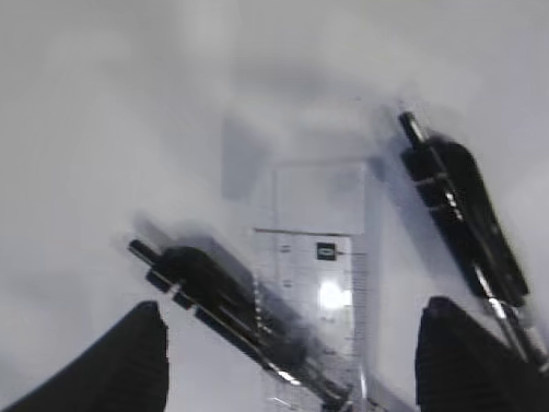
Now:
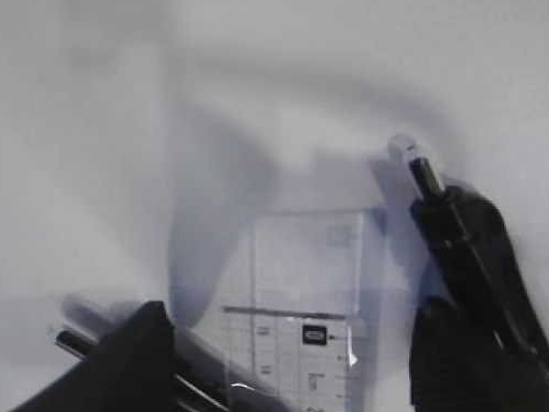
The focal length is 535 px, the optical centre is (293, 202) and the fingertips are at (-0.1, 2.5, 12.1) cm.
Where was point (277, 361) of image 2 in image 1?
[296, 274]
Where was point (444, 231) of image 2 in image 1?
[426, 168]
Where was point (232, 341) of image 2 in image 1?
[260, 258]
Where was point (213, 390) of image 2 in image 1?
[245, 300]
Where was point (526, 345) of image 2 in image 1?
[502, 273]
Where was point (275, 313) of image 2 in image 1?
[293, 233]
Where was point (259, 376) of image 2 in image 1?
[282, 288]
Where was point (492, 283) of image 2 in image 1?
[468, 215]
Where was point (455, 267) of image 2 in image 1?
[437, 199]
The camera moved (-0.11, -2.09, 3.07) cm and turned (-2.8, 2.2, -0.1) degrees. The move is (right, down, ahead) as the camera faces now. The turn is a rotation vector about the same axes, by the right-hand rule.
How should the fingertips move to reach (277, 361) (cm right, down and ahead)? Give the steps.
In image 1: (296, 274)
Lens distortion: small
With the camera's turn undone = (296, 274) rotated by (2.8, -2.2, 0.1) degrees = (275, 248)
Parallax in y = 248 - 361 = -113 px
Pixels from centre = 248 - 202 = 46 px
Depth = (focal length * move down - pixels from centre * move ahead) / parallax = (535 * (-2.09) - 46 * 3.07) / (-113) = (-1118.15 - 141.22) / (-113) = -1259.37 / (-113) = 11.1 cm
Right of the camera = (x - centre x) * depth / focal length = (277 - 293) * 11.1 / 535 = -0.3 cm
Down from the camera = (y - centre y) * depth / focal length = (361 - 202) * 11.1 / 535 = 3.3 cm
Offset = (right, down, depth) - fingertips = (-0.3, 3.3, 11.1) - (-0.1, 2.5, 12.1) = (-0.2, 0.8, -1.0) cm
Would the fingertips close on that exact spot? yes
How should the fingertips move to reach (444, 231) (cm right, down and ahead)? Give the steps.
In image 1: (426, 168)
Lens distortion: small
With the camera's turn undone = (426, 168) rotated by (2.8, -2.2, 0.1) degrees = (405, 142)
Parallax in y = 142 - 231 = -89 px
Pixels from centre = 142 - 202 = -60 px
Depth = (focal length * move down - pixels from centre * move ahead) / parallax = (535 * (-2.09) - (-60) * 3.07) / (-89) = (-1118.15 - (-184.2)) / (-89) = -933.95 / (-89) = 10.5 cm
Right of the camera = (x - centre x) * depth / focal length = (444 - 293) * 10.5 / 535 = 3.0 cm
Down from the camera = (y - centre y) * depth / focal length = (231 - 202) * 10.5 / 535 = 0.6 cm
Offset = (right, down, depth) - fingertips = (3.0, 0.6, 10.5) - (-0.1, 2.5, 12.1) = (3.1, -1.9, -1.6) cm
Would the fingertips close on that exact spot? no
